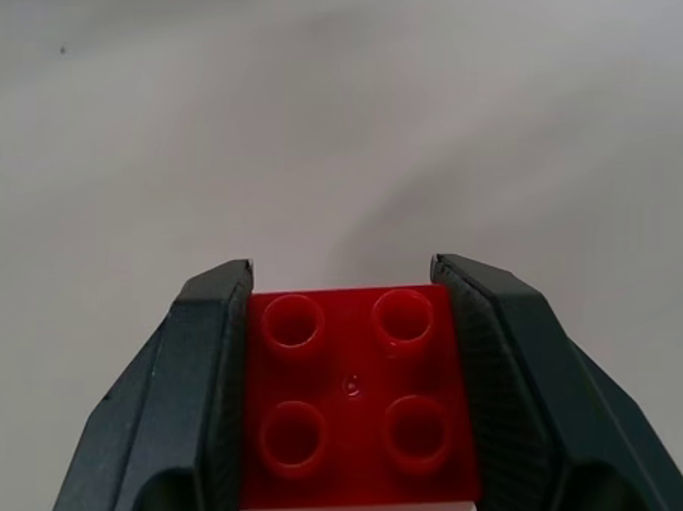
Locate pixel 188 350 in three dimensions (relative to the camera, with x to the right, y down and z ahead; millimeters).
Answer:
(-18, 11, 68)

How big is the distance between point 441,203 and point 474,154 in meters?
0.019

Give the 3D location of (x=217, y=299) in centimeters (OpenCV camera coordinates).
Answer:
(-1.6, 0.6, 7.7)

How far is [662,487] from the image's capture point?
0.196ft

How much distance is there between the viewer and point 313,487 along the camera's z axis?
7.7 centimetres

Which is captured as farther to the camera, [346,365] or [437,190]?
[437,190]

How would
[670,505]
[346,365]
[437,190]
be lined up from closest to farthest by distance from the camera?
[670,505] → [346,365] → [437,190]

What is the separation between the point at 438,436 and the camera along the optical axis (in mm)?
78

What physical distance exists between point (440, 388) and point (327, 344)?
1.6cm

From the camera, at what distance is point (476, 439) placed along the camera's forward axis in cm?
7.8

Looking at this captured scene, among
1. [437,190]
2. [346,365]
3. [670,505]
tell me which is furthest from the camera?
[437,190]

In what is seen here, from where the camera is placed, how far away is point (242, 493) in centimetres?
7.6

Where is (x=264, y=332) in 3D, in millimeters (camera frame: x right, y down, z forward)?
(-11, 11, 83)

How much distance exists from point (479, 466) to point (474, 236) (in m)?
0.078

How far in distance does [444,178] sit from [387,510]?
0.097 m

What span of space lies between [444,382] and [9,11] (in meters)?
0.214

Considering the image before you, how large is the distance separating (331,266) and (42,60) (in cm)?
12.9

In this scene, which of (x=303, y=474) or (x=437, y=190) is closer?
(x=303, y=474)

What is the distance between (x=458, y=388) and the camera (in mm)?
82

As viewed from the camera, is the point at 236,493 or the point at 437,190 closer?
the point at 236,493

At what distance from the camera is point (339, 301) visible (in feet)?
0.284

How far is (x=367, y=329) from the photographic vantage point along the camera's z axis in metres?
0.085

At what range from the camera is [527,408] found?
0.208ft
